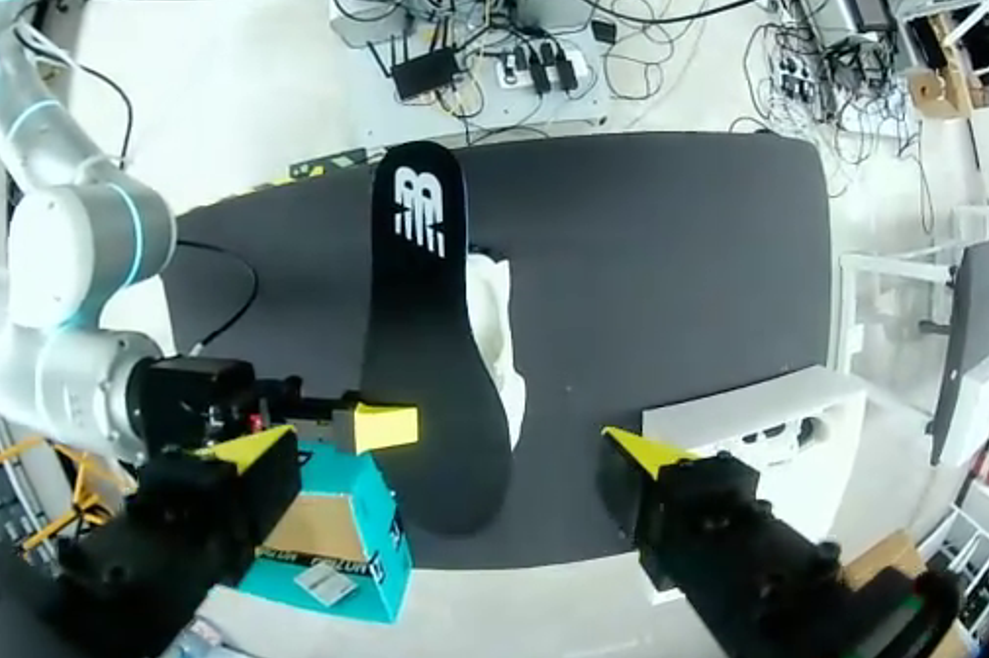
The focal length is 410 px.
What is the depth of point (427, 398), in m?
0.246
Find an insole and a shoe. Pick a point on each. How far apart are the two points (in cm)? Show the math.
Insole: pixel (429, 339), depth ≈ 24.6 cm
Shoe: pixel (492, 328), depth ≈ 49.2 cm
Difference in the image plane ≈ 6.9 cm
Depth difference = 49.2 − 24.6 = 24.6 cm
Total distance = √(difference in the image plane² + depth difference²) = √(6.9² + 24.6²) = 25.5 cm
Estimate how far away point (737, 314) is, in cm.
51.9
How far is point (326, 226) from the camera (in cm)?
58.5
